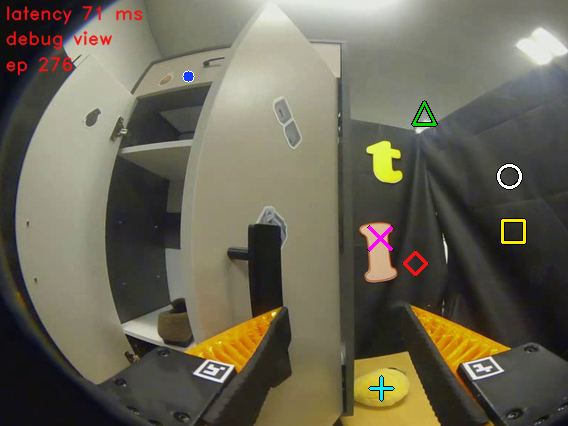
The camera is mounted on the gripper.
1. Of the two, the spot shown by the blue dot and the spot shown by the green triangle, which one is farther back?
the spot shown by the green triangle
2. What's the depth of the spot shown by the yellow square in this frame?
0.528 metres
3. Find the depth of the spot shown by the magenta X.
1.034 metres
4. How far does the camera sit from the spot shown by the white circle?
0.553 metres
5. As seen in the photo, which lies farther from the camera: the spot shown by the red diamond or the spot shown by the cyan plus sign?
the spot shown by the red diamond
